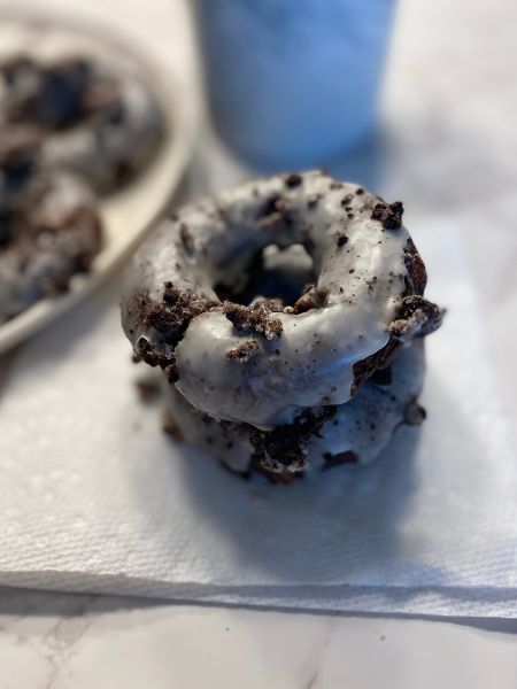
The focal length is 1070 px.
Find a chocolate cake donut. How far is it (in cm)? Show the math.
Pixel: (269, 324)
Opposite edges: (145, 358), (418, 257)
Size in the image = sqrt((418 - 145)^2 + (358 - 257)^2) = 291 px
True size ≈ 7.3 cm
Depth = focal length * true size / size in the image = 1070 * 7.3 / 291 = 26.8 cm
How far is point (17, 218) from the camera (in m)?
0.375
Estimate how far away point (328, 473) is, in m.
0.304
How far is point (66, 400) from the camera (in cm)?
33.0
